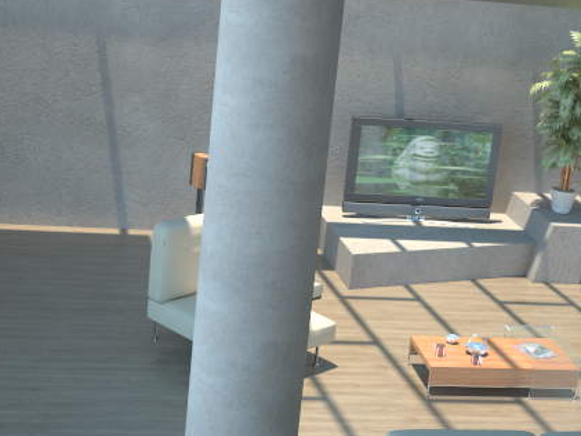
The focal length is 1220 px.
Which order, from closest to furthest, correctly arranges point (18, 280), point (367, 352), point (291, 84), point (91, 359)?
point (291, 84)
point (91, 359)
point (367, 352)
point (18, 280)

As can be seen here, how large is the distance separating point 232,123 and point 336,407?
5580 millimetres

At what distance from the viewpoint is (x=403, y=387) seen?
9505 millimetres

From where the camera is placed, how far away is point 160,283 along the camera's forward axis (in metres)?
9.57

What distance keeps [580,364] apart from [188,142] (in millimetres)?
4796

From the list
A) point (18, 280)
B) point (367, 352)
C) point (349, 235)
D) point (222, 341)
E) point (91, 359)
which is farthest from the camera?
point (349, 235)

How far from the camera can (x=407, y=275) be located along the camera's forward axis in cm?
1175

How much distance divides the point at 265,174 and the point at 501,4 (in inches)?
366

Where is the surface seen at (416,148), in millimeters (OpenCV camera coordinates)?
(1277, -711, 12422)

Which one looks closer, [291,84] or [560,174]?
[291,84]

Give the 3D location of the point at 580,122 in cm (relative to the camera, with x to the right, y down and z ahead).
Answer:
(290, -96, 1221)

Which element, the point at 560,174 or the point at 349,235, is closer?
the point at 349,235

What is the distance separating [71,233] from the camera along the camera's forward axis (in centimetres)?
1227

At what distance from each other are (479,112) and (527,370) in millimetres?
4093

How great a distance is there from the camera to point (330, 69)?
3.74 m

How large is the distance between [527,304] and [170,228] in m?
3.88

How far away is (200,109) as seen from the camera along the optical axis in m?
12.3

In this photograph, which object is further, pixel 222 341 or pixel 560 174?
pixel 560 174

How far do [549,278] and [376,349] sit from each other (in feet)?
9.33

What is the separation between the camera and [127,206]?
41.1ft

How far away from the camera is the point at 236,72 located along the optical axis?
12.1ft

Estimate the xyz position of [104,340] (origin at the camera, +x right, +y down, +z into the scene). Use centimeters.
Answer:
(-148, 97, 981)

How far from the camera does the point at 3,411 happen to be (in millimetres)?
8463
